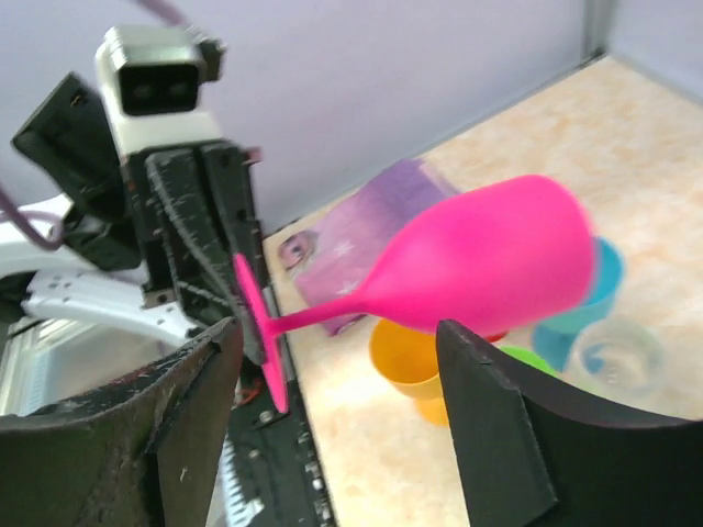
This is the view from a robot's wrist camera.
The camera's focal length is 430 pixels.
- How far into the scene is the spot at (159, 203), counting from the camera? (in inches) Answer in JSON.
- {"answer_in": 9.2}
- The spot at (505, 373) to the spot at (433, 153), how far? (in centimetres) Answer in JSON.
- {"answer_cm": 72.0}
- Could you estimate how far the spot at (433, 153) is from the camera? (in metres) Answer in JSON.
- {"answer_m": 0.769}
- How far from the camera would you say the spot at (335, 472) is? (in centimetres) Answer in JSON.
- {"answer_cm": 52.2}
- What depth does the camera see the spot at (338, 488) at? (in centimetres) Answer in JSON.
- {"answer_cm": 51.0}
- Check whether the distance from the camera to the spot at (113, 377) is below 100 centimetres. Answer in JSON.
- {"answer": true}
